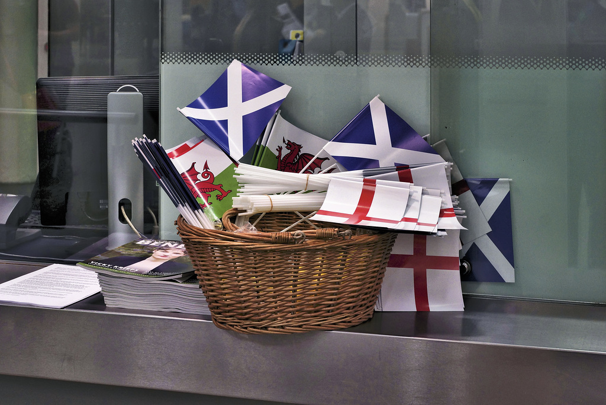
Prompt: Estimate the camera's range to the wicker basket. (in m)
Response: About 1.25 meters

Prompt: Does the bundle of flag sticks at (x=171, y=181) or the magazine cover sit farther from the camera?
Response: The magazine cover

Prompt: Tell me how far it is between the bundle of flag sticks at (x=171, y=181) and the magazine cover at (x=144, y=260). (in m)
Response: About 0.28 meters

